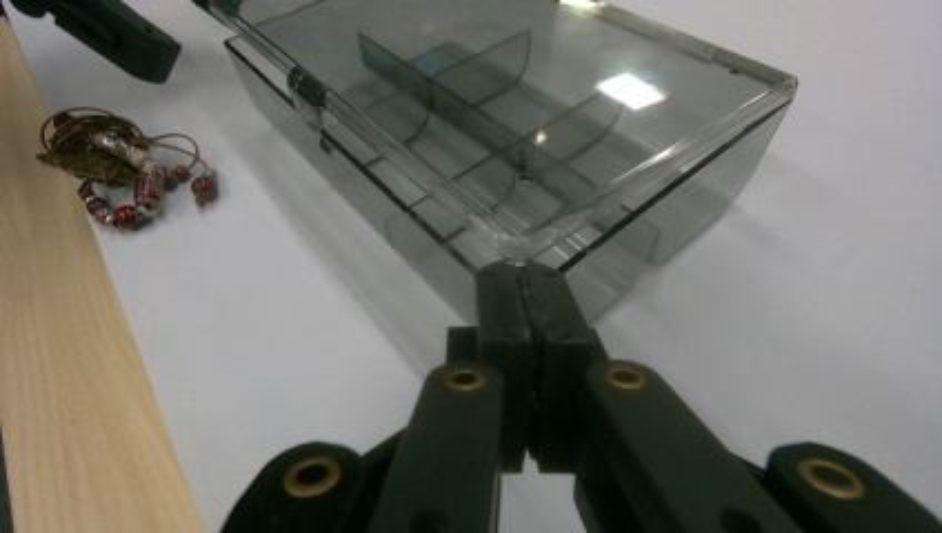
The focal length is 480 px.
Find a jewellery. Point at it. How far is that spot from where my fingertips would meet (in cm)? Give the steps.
Where the fingertips would meet: pixel (508, 294), depth ≈ 11.2 cm
Jewellery: pixel (96, 145), depth ≈ 21.0 cm
Ahead = object depth - fingertip depth = 21.0 - 11.2 = 9.8 cm
Right of the fingertips ≈ -17.3 cm
Down from the fingertips ≈ -6.0 cm
Distance = √(ahead² + right² + down²) = √(9.8² + (-17.3)² + (-6.0)²) = 20.8 cm
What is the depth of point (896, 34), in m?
0.255
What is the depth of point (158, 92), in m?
0.266
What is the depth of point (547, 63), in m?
0.232
